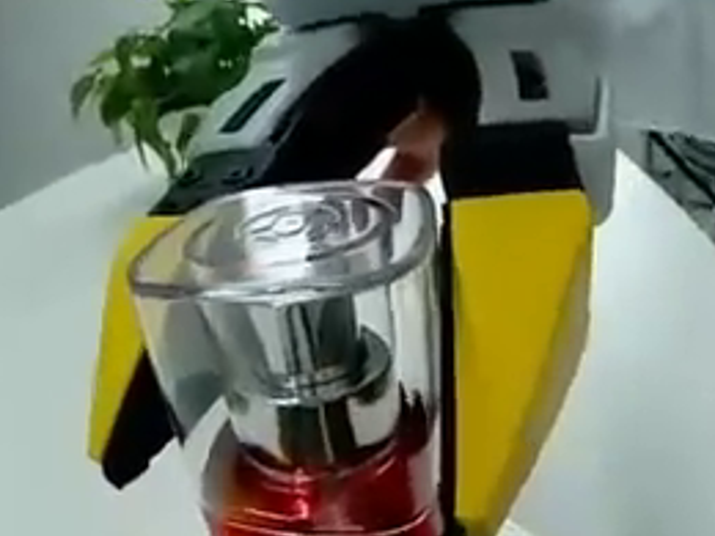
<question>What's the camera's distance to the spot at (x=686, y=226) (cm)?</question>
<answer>It's 53.2 centimetres away.</answer>
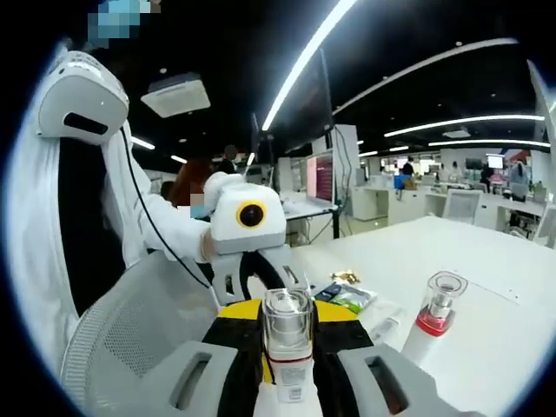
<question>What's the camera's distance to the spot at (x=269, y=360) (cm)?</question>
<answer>It's 8.9 centimetres away.</answer>
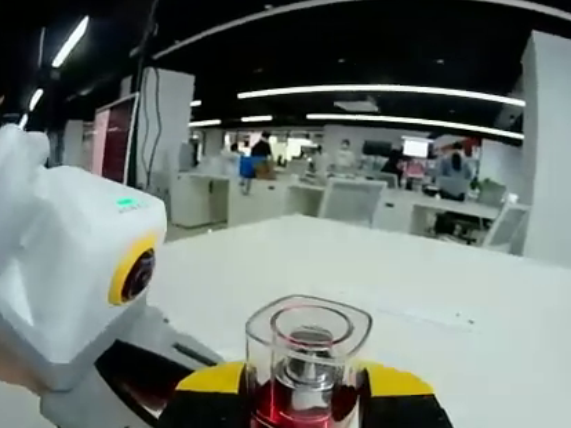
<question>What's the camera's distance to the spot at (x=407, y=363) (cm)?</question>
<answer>It's 29.5 centimetres away.</answer>
